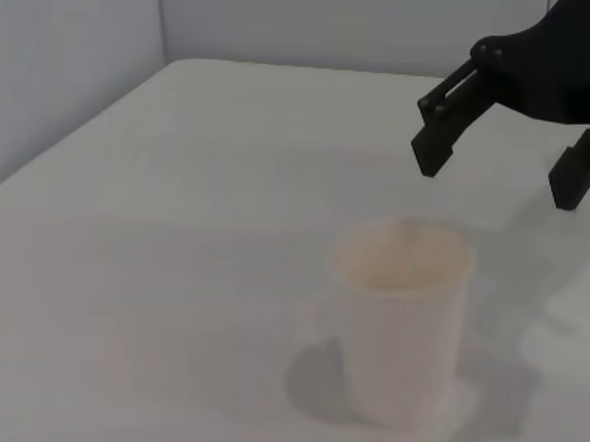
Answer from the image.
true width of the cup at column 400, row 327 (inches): 2
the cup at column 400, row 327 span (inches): 4
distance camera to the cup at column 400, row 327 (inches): 17
